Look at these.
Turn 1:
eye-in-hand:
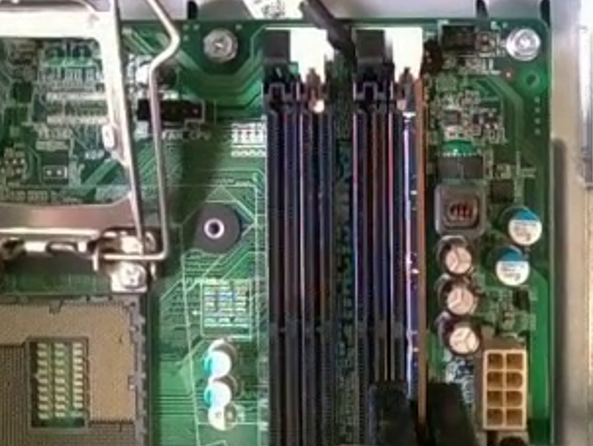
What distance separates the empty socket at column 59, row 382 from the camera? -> In camera coordinates, the empty socket at column 59, row 382 has a depth of 0.193 m.
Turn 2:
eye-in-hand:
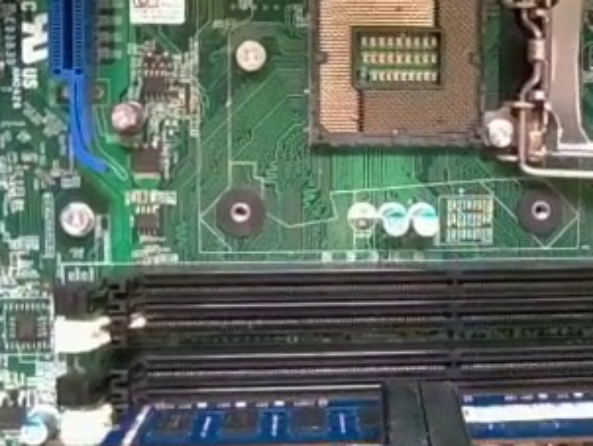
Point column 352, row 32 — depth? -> Point column 352, row 32 is at a depth of 0.183 m.
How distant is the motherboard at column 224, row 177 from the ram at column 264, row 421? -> A string stretched from the ram at column 264, row 421 to the motherboard at column 224, row 177 would measure 0.058 m.
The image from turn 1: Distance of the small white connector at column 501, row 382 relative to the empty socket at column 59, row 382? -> Going straight from the empty socket at column 59, row 382 to the small white connector at column 501, row 382 covers 0.104 m.
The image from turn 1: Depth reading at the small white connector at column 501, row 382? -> The distance between the lens and the small white connector at column 501, row 382 is 0.174 m.
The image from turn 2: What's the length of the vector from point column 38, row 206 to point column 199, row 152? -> The segment joining point column 38, row 206 and point column 199, row 152 has a length of 0.040 m.
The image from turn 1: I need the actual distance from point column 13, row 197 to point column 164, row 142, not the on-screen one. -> Point column 13, row 197 and point column 164, row 142 are 0.038 m apart.
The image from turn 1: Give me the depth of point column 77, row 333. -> From the lens, point column 77, row 333 is about 0.191 m away.
